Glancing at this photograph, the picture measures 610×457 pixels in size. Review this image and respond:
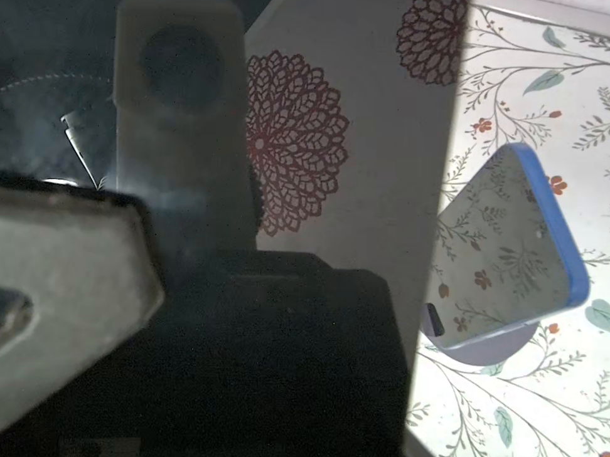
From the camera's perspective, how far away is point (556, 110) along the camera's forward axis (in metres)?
0.421

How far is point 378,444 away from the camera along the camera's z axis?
3.31 inches

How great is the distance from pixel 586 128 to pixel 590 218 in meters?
0.074

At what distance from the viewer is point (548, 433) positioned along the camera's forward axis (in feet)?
1.146

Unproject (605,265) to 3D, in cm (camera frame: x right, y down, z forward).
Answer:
(20.6, 2.1, 37.8)

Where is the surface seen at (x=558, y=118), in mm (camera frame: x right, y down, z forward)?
(204, -91, 419)

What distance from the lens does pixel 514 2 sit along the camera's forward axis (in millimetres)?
468

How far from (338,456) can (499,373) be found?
12.35 inches

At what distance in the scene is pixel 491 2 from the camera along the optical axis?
1.558ft

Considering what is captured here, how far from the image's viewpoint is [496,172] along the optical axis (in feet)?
0.764

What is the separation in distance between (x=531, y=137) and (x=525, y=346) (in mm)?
164

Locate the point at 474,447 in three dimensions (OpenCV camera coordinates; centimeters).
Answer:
(10.8, 14.0, 35.1)

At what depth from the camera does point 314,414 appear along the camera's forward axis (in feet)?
0.268

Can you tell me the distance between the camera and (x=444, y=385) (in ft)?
1.200

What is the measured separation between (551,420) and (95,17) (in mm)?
381

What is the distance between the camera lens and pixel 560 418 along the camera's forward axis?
351mm
